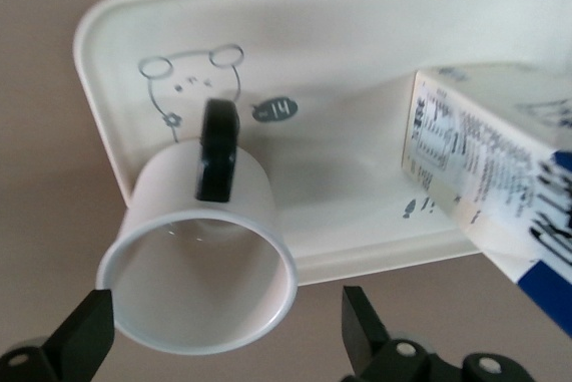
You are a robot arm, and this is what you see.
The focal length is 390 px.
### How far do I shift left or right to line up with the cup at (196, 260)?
It comes to 2.7cm to the left.

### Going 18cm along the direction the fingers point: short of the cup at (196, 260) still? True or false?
False.

